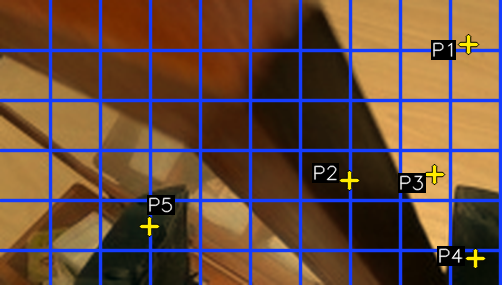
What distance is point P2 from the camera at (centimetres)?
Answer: 5.7
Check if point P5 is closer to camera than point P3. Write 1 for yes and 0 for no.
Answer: 1
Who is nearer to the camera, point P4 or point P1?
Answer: point P4
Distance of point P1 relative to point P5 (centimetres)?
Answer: 34.7
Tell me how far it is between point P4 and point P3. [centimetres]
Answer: 23.9
